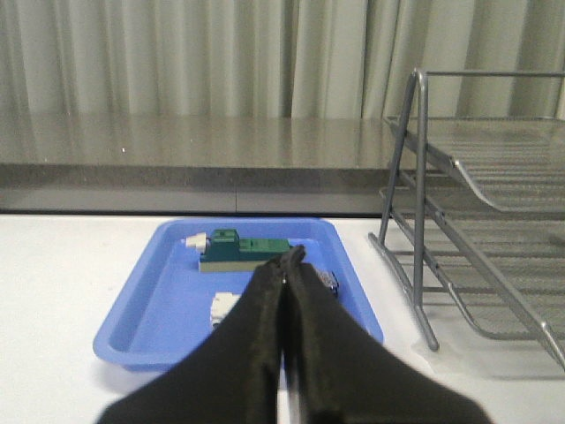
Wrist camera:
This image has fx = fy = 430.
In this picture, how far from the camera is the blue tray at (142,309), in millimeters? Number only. 468
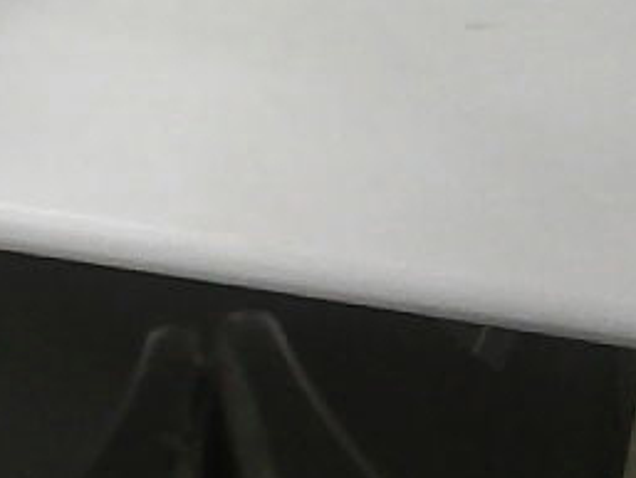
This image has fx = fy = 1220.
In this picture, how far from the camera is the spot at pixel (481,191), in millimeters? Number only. 467
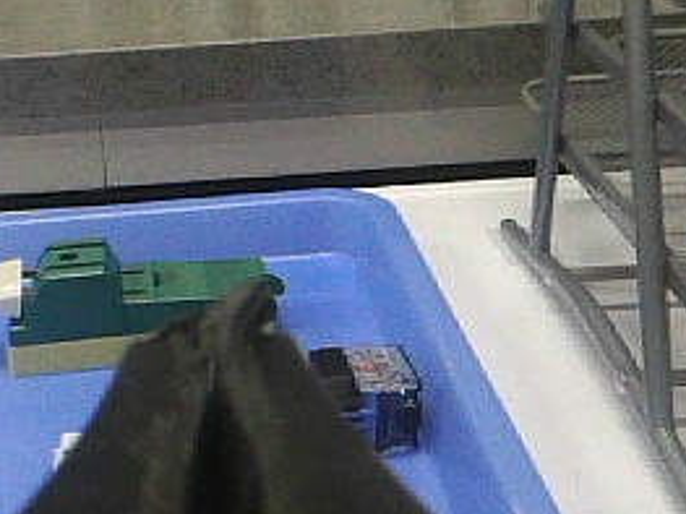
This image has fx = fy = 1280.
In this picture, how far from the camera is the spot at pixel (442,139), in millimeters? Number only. 762
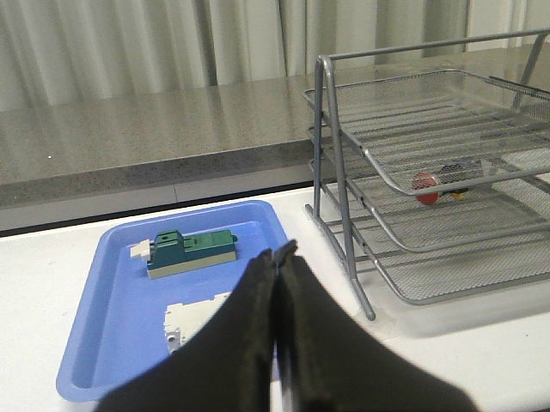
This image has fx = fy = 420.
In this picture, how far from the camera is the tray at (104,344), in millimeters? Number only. 462
